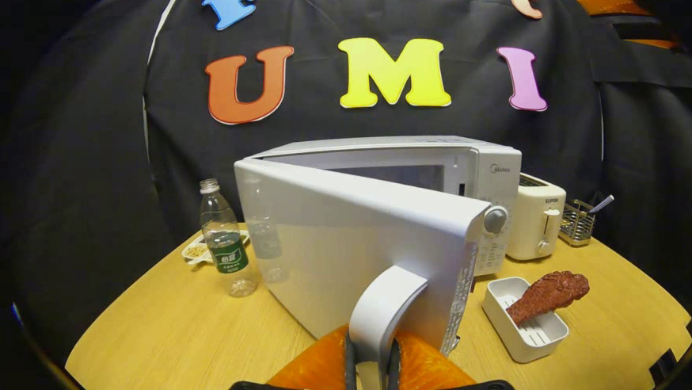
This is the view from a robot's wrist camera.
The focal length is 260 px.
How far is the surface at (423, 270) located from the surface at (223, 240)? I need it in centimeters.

Somewhere around 33 cm.

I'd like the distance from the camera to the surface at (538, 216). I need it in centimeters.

It's roughly 36 cm from the lens.

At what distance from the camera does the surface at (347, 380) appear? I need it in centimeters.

That's 7 cm.

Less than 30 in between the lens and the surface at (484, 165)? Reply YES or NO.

YES

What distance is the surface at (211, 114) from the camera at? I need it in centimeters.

About 70 cm from the camera.

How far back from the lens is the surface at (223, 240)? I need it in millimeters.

Depth: 347 mm.

